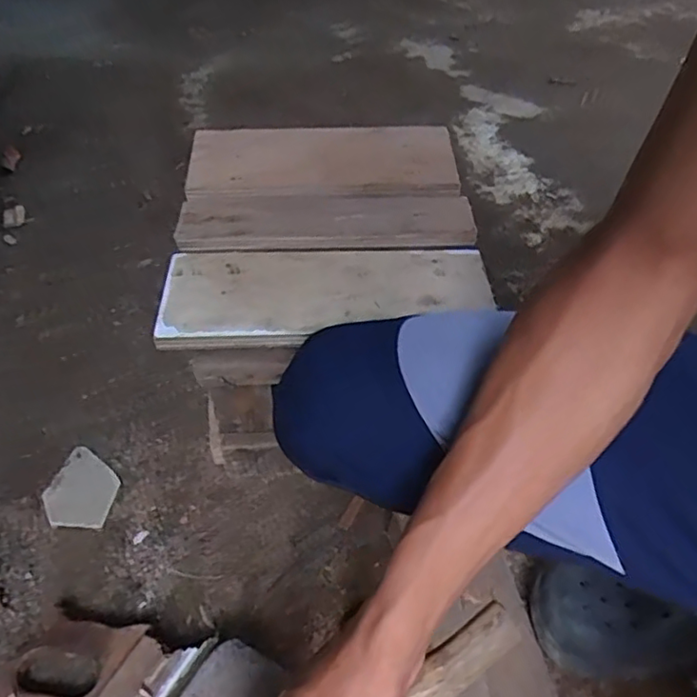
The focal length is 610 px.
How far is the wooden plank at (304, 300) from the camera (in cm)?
52.2
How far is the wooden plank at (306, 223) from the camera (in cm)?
57.8
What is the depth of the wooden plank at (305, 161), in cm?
63.6
